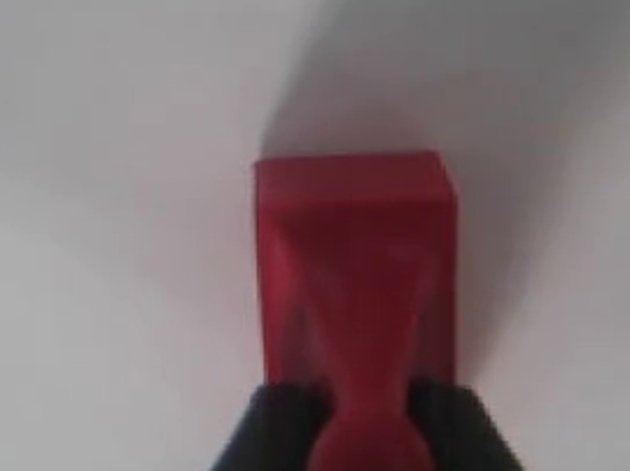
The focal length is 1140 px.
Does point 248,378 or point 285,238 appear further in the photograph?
point 248,378

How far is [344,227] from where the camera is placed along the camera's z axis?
10.9 cm

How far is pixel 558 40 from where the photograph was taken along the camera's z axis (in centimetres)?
12.0

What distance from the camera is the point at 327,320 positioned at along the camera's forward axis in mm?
105

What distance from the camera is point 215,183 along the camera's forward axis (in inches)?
4.90

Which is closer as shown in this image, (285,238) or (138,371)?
(285,238)

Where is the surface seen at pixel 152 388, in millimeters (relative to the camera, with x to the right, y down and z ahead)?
(-19, 17, 134)

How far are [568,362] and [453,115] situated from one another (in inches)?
1.32

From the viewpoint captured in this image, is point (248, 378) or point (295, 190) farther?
point (248, 378)

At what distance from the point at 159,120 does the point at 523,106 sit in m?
0.039

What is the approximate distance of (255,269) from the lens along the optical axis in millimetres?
129

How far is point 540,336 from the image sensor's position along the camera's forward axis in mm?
133

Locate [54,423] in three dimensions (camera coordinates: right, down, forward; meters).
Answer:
(-0.030, 0.021, 0.135)

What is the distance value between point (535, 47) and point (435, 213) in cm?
2.4

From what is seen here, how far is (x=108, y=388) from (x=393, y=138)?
44mm

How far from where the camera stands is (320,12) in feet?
0.386

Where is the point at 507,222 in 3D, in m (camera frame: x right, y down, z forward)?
(0.021, -0.001, 0.127)

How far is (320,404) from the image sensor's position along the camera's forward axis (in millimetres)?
106

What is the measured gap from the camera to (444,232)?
0.110 m

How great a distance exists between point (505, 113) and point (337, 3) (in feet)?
0.071
